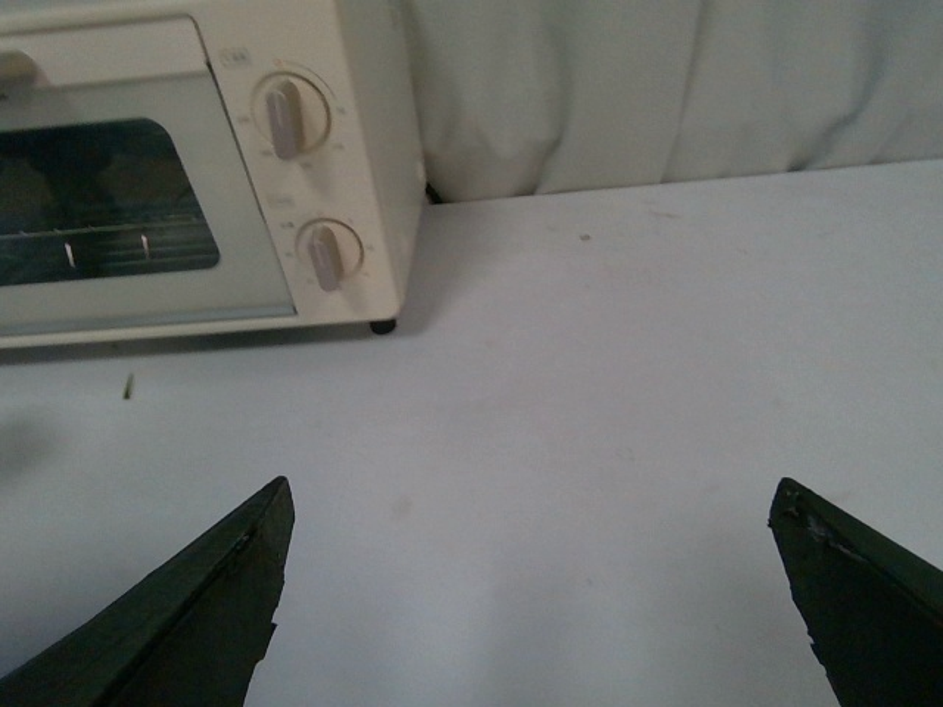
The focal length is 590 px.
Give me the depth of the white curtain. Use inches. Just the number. 18.3
